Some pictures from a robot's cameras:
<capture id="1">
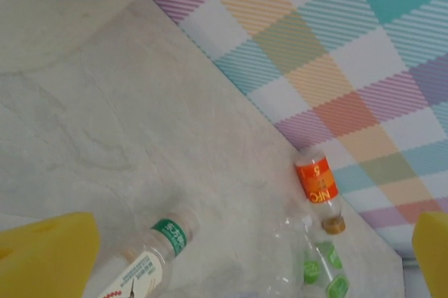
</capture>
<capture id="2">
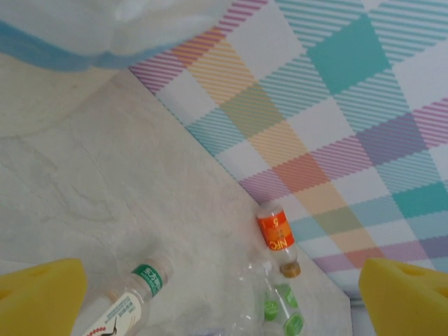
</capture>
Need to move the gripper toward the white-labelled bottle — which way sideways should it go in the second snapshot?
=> left
